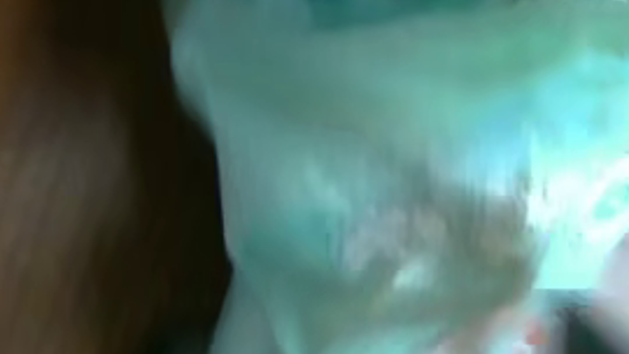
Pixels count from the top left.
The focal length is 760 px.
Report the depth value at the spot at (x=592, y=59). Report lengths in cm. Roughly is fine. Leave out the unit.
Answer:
9
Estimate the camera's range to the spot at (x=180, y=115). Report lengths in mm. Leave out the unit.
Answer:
141
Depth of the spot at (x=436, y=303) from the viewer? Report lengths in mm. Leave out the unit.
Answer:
94
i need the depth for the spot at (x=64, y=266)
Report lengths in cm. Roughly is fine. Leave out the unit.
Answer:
15
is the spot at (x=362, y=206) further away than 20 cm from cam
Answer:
no
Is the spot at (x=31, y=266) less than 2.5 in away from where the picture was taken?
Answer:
no
